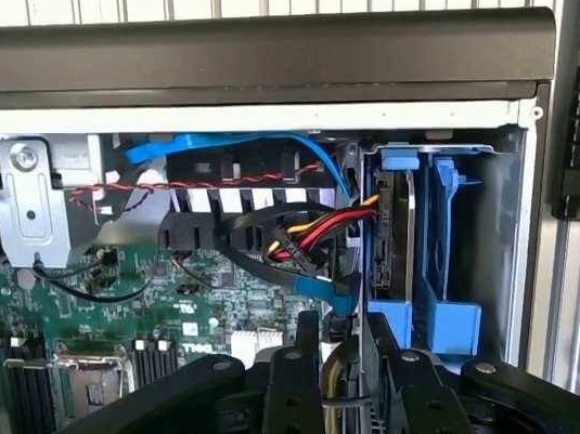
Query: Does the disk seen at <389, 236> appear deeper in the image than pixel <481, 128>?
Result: Yes.
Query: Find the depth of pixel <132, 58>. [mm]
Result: Pixel <132, 58> sits about 184 mm away.
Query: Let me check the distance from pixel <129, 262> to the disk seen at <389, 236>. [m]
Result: Approximately 0.256 m.
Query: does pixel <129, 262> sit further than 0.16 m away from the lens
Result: Yes.
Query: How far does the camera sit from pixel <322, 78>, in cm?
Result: I'd say 17.4 cm.
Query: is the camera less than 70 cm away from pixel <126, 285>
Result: Yes.
